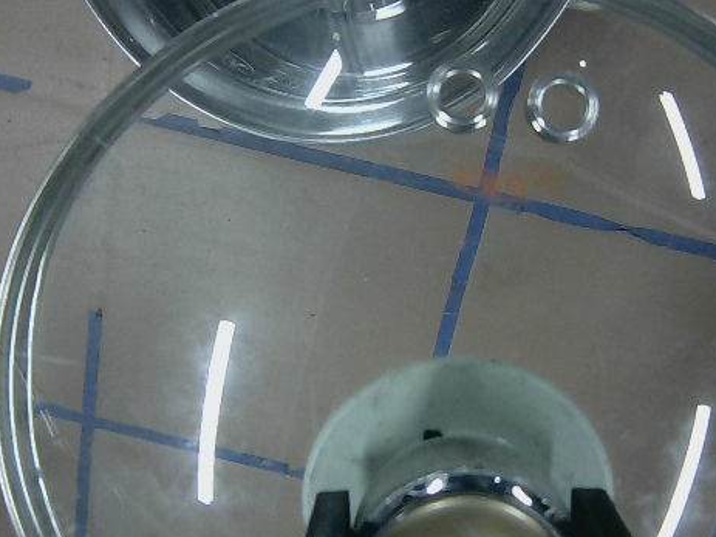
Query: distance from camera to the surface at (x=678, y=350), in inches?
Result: 18.5 inches.
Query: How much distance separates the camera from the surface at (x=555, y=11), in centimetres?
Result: 30.3 centimetres.
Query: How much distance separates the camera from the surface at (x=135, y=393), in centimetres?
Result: 53.8 centimetres.
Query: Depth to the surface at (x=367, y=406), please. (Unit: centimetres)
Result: 16.3 centimetres.
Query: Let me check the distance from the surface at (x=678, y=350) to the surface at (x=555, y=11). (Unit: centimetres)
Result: 26.9 centimetres.
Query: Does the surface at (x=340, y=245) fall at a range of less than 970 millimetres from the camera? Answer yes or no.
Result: Yes.
